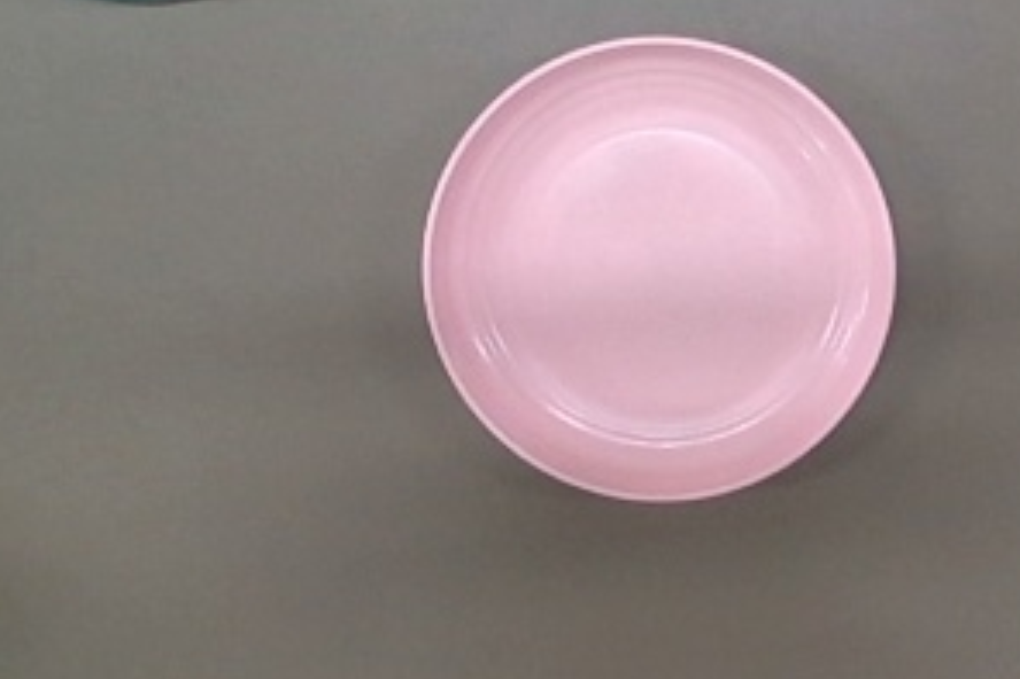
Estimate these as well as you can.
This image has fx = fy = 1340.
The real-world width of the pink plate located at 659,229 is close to 8 in.
